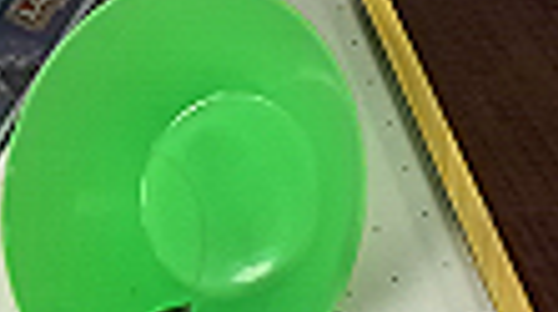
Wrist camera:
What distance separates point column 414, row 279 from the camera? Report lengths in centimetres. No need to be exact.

about 22 cm

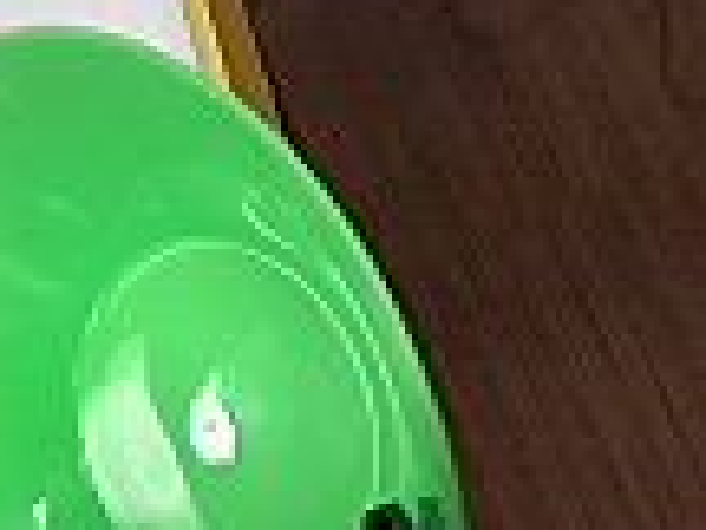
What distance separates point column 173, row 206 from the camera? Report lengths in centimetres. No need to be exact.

about 16 cm

